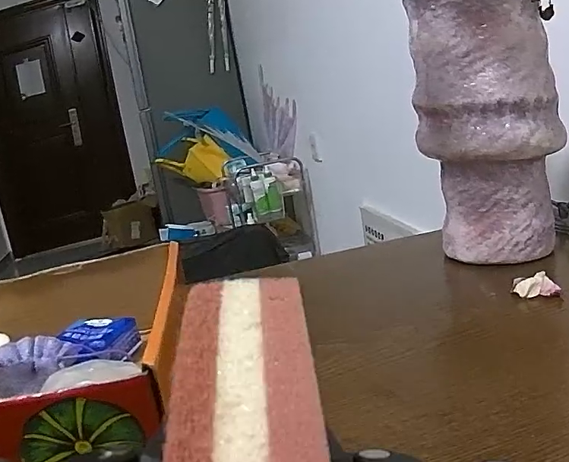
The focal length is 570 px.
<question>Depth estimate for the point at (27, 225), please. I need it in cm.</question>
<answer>447.5</answer>
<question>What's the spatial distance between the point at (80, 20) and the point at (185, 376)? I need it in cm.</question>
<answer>483.4</answer>
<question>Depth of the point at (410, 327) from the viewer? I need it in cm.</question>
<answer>38.4</answer>
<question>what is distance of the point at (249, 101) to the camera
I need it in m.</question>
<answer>2.845</answer>
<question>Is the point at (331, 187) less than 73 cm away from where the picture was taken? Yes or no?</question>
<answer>No</answer>
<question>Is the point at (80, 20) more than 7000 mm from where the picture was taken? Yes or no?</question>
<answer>No</answer>
